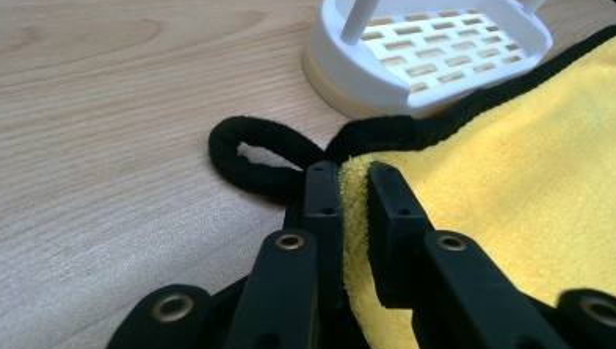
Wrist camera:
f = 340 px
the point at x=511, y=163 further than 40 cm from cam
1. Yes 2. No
2.
